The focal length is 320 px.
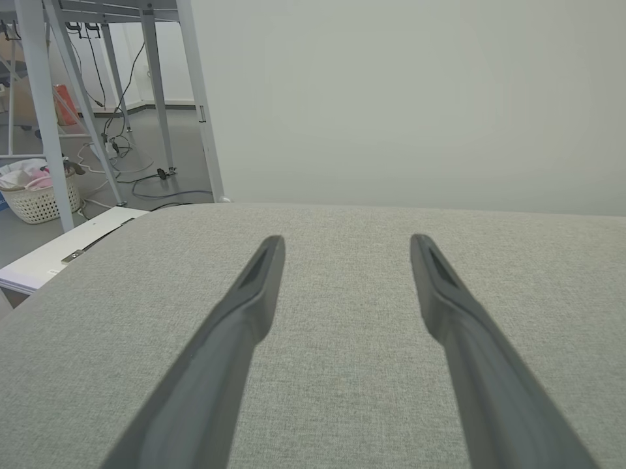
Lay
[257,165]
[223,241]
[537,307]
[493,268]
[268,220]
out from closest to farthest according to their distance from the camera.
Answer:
[537,307]
[493,268]
[223,241]
[268,220]
[257,165]

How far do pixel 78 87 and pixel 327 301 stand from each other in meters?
1.33

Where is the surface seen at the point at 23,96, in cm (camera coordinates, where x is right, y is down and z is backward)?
(-187.6, -89.6, -205.9)

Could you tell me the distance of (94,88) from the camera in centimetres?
231.1

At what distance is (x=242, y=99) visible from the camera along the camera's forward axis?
2.139 feet

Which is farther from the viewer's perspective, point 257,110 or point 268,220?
point 257,110

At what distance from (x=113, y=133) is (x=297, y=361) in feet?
8.15

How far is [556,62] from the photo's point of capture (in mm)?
504

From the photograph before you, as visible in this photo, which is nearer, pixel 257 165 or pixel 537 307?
pixel 537 307

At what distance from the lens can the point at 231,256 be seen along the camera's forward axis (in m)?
0.37

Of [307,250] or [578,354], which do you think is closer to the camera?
[578,354]

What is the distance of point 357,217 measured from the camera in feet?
1.45

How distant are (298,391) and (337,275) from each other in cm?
12.5

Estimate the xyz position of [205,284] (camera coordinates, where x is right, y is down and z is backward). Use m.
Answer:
(-0.107, 0.050, -0.328)

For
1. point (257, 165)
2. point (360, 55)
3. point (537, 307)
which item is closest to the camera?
point (537, 307)

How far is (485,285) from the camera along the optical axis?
0.984 feet

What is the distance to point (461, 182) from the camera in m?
0.65

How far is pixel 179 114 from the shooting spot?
2.82 metres

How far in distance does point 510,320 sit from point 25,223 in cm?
165.4

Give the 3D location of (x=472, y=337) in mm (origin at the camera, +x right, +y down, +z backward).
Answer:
(35, 23, -68)

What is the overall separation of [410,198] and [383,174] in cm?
8.4

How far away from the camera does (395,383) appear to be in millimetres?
226

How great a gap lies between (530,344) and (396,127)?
0.48 meters
